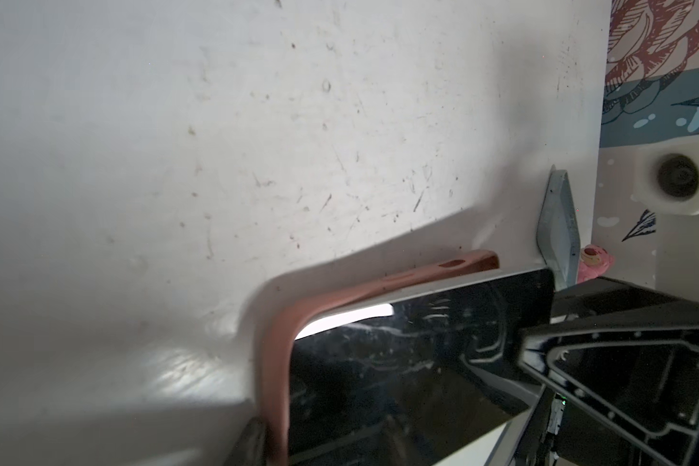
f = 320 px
Q1. Exercise: find the lateral displacement from the fingertips to the pink figurine. Round it. Tell me briefly.
A1. 33 cm right or so.

Q2. What is the remaining forward travel for the fingers to reach the pink phone case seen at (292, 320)? Round it. Answer in a sentence.
A2. I'd say 1 cm.

Q3. Vertically, in the gripper's view, how far is the pink phone case from the jaws' center line? Round it. Tell me briefly.
A3. 3 cm up in the wrist view.

Q4. If we only count the gripper's forward direction, how far is the pink figurine from the fingertips? Round it. Tell me briefly.
A4. Looks like 27 cm.

